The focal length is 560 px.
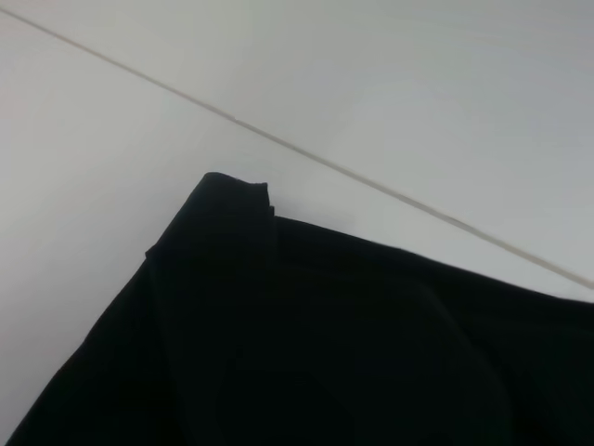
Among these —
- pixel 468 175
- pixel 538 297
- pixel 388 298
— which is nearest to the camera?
pixel 388 298

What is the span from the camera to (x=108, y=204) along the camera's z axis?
327 millimetres

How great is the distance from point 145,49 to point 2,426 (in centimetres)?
27.2

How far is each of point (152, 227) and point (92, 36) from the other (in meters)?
0.190

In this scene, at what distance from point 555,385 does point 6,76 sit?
0.391m

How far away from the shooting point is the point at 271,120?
14.70 inches

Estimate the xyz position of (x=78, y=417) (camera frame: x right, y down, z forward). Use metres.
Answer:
(-0.094, 0.081, 0.238)

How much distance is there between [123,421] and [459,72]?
317 millimetres

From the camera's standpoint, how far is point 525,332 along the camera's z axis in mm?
282

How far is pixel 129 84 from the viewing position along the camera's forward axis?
39.2 cm

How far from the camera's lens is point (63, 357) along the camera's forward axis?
0.890 feet

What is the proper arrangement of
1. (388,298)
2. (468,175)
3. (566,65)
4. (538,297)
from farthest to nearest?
(566,65) → (468,175) → (538,297) → (388,298)

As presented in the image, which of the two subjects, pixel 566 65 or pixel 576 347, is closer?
pixel 576 347

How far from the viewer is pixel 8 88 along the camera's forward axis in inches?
15.19

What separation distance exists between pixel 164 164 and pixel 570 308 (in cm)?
24.3

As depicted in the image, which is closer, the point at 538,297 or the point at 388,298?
the point at 388,298

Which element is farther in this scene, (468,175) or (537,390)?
(468,175)

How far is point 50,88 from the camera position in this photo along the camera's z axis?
38.7 cm

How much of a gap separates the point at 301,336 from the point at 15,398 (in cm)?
13.7

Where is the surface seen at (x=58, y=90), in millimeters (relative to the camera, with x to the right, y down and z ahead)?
(-166, -91, 386)

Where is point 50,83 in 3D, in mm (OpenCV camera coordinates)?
(-173, -97, 390)

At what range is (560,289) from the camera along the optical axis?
30.1cm

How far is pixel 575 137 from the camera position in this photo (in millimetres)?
370
